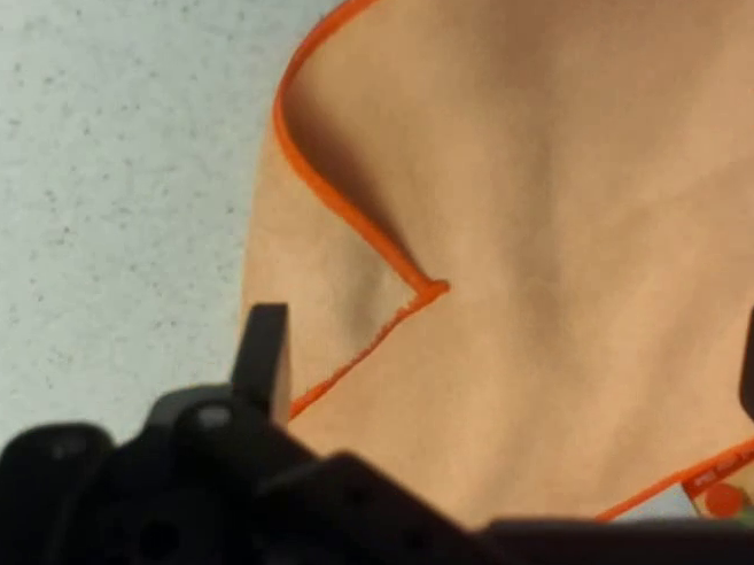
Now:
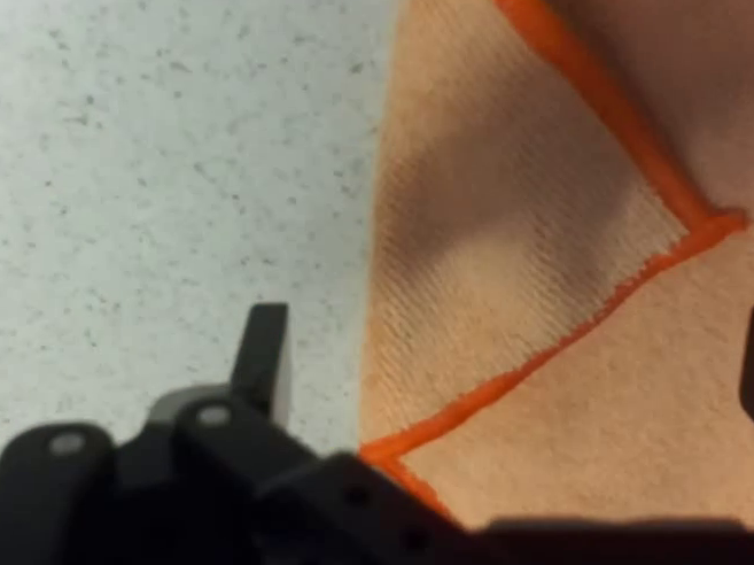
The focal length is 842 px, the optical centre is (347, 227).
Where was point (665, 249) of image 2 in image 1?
[406, 304]
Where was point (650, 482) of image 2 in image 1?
[413, 450]
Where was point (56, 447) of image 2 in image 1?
on the gripper
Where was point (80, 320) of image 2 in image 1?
[43, 371]
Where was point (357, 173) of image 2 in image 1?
[230, 269]
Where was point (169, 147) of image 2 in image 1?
[115, 258]
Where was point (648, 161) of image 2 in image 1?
[393, 257]
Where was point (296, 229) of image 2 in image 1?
[192, 303]
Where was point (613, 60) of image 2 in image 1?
[370, 205]
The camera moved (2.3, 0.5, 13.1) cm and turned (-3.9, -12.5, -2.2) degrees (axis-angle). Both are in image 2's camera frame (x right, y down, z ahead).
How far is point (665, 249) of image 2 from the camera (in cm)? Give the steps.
In image 1: (406, 304)
Lens distortion: small
Without the rotation = (406, 304) rotated by (3.9, 12.5, 2.2) degrees = (594, 254)
Shift in x = 594 − 665 = -71 px
Pixels from centre = 594 − 347 = 247 px
Depth = (focal length × move right − pixels from centre × move ahead) ÷ shift = (842 × 2.3 − 247 × 13.1) ÷ (-71) = (1936.6 − 3235.7) ÷ (-71) = -1299.1 ÷ (-71) = 18.3 cm
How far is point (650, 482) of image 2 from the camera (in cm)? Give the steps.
In image 1: (413, 450)
Lens distortion: small
Without the rotation = (413, 450) rotated by (3.9, 12.5, 2.2) degrees = (594, 403)
Shift in y = 403 − 482 = -79 px
Pixels from centre = 403 − 227 = 176 px
Depth = (focal length × move down − pixels from centre × move ahead) ÷ shift = (842 × 0.5 − 176 × 13.1) ÷ (-79) = (421 − 2305.6) ÷ (-79) = -1884.6 ÷ (-79) = 23.9 cm
